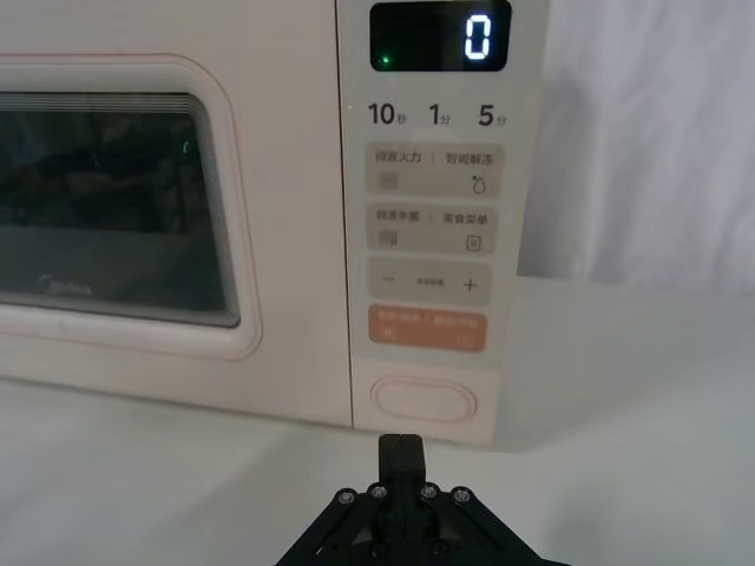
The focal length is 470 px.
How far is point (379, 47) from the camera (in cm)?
17.9
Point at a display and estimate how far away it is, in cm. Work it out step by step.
Position in the image: (415, 35)
Endpoints: (371, 35), (509, 35)
Size in pixels = 509 - 371 = 138 px
Real size ≈ 5.2 cm
Distance from the camera = focal length × real size / size in pixels = 470 × 5.2 / 138 = 17.7 cm
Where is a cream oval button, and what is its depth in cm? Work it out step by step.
Position in the image: (407, 397)
Endpoints: (371, 393), (476, 405)
Size in pixels = √((476 - 371)² + (405 - 393)²) = 106 px
Real size ≈ 5.7 cm
Distance from the camera = focal length × real size / size in pixels = 470 × 5.7 / 106 = 25.3 cm
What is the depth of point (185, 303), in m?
0.26
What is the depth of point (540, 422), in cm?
29.6
